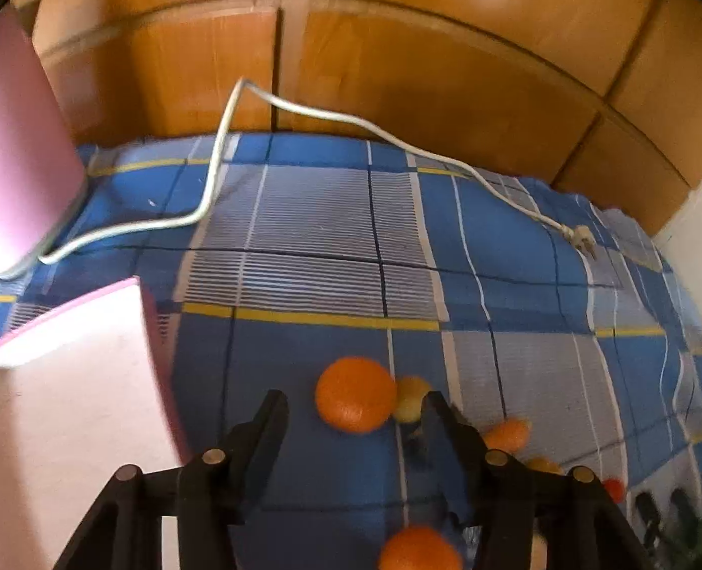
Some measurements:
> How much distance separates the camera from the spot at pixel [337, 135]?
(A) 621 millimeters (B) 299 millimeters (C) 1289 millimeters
B
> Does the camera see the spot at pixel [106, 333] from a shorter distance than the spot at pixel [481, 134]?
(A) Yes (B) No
A
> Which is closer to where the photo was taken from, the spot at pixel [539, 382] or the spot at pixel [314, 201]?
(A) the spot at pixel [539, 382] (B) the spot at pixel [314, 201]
A
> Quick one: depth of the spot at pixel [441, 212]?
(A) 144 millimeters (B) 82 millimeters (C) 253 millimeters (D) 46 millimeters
C
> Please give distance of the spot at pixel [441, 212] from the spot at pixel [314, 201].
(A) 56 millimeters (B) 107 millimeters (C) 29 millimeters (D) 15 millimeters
B
